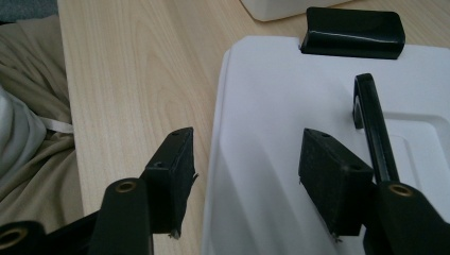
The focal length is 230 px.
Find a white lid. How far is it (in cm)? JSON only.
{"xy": [296, 80], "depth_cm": 15.4}
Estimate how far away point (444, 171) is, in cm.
13.4
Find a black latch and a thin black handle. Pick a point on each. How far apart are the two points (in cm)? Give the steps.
Black latch: at (350, 32), depth: about 15.7 cm
Thin black handle: at (371, 112), depth: about 10.4 cm
Offset in the image plane: about 6.1 cm
Depth offset = 15.7 - 10.4 = 5.3 cm
Distance = sqrt(offset in the image plane^2 + depth offset^2) = sqrt(6.1^2 + 5.3^2) = 8.1 cm
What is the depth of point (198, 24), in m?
0.213
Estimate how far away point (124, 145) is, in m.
0.162
